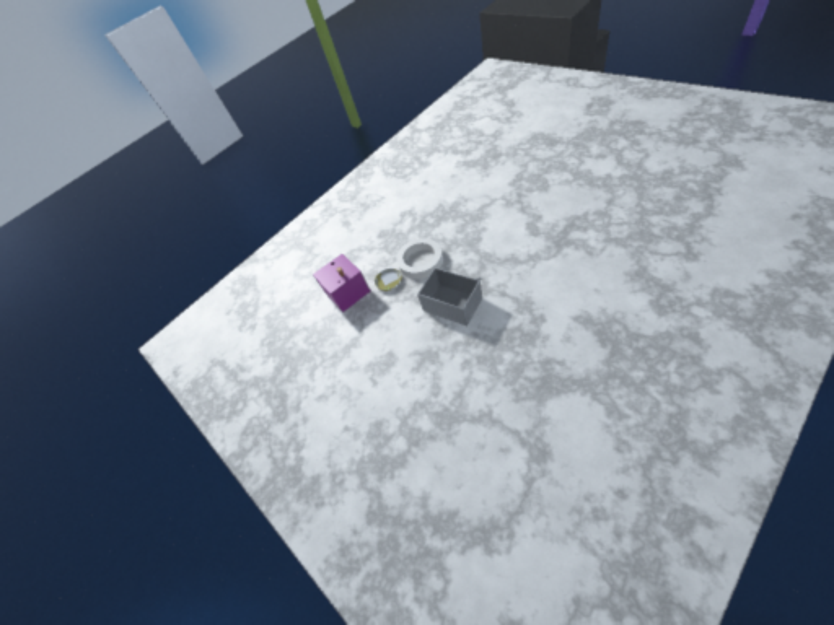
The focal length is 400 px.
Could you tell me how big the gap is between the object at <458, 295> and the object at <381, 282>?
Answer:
approximately 0.083 m
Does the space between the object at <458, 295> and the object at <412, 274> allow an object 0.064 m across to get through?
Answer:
no
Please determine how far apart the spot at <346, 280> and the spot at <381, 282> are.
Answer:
approximately 0.098 m
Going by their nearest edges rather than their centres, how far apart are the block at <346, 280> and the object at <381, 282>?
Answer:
approximately 0.013 m
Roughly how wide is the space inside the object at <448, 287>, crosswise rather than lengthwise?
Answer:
approximately 0.071 m
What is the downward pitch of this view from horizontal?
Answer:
approximately 52°
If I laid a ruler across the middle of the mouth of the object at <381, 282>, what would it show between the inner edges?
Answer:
approximately 0.061 m
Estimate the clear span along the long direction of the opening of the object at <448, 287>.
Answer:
approximately 0.100 m
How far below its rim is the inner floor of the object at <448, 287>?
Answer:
approximately 0.057 m
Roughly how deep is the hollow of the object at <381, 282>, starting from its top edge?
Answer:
approximately 0.009 m
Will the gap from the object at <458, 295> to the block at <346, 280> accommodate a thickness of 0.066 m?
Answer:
yes
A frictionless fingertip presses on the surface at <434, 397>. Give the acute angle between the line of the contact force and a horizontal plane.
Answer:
approximately 90°
